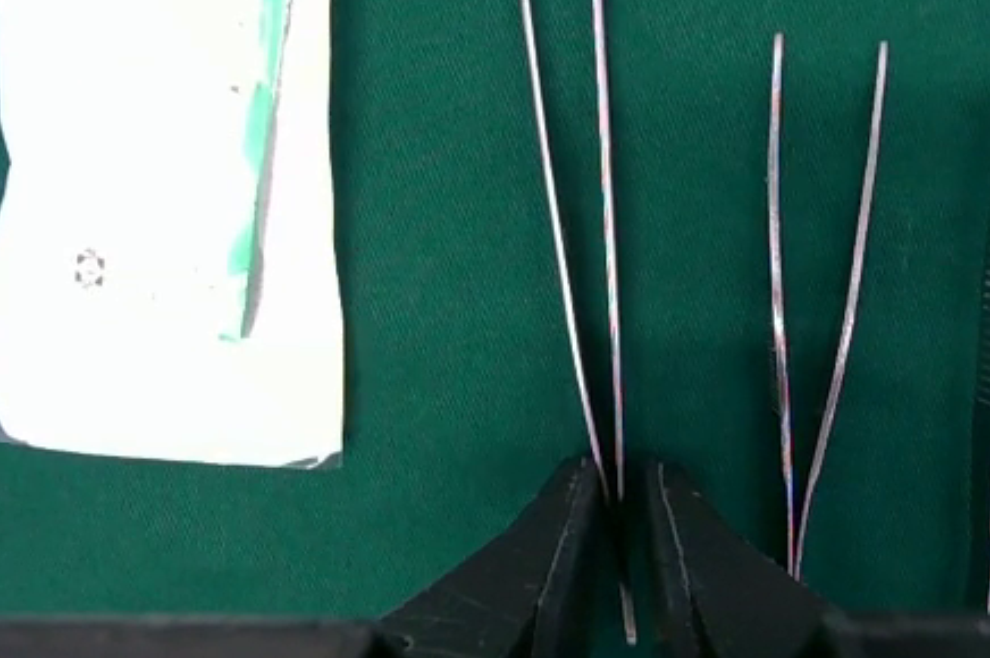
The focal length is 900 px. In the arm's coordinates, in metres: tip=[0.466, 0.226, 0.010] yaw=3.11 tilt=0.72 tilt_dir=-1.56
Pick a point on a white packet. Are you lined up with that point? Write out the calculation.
White packet: at (164, 323)
Going straight down, the gripper lands at: (604, 465)
Error right in the picture ≈ -0.073 m
Error up in the picture ≈ 0.023 m
Picture right, in the arm's axes = (cos(yaw), sin(yaw)) = (cos(3.11), sin(3.11)) = (-1.000, 0.032)
Picture up, in the arm's axes = (-sin(yaw), cos(yaw)) = (-0.032, -1.000)
Move = error right × picture right + error up × picture up = -0.073 × (-1.000, 0.032) + 0.023 × (-0.032, -1.000) = (0.072, -0.025) m
New position = tip + move = (0.466, 0.226) + (0.072, -0.025) = (0.538, 0.201) m
Distance to move = √(0.072² + (-0.025)²) = 0.076 m
Lined up (within 0.02 m)? 0.076 ≥ 0.02, so no
